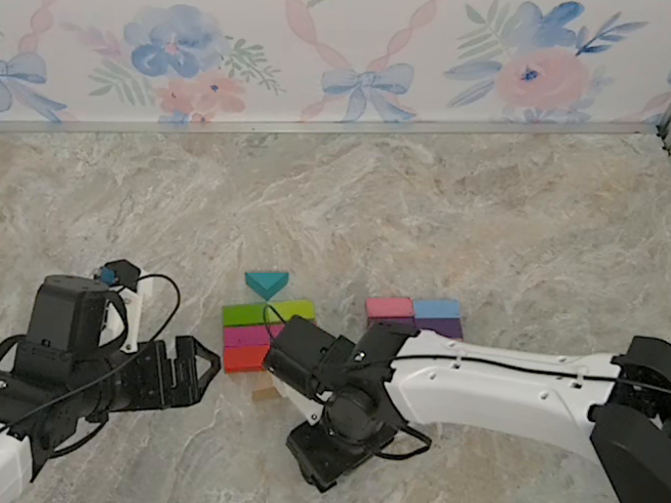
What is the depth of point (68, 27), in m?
1.124
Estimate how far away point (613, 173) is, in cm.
118.1
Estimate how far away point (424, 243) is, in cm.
109.4
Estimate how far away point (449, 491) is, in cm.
87.6
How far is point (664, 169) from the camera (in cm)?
118.5
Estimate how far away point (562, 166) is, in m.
1.186
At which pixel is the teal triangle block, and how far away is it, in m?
(265, 284), 1.023 m
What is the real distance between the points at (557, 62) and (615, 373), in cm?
77.5
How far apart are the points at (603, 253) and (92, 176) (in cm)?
75.8
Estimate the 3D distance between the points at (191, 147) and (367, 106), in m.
0.294
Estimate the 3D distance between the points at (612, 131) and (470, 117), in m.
0.226
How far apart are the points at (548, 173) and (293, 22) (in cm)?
45.6
